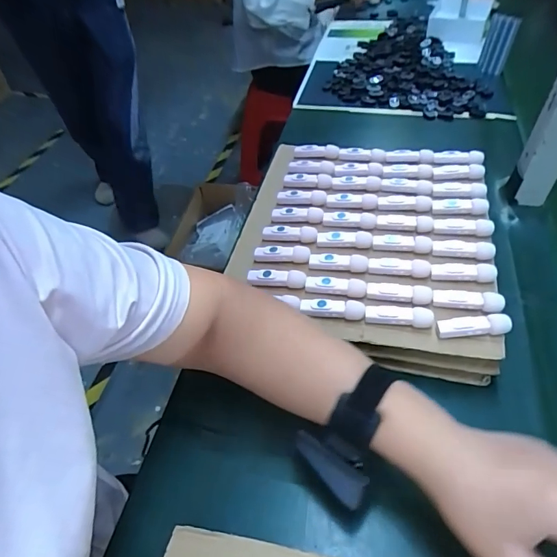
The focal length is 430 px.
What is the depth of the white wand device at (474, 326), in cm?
41.0
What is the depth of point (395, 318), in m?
0.42
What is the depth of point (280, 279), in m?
0.46
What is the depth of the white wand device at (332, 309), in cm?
43.9
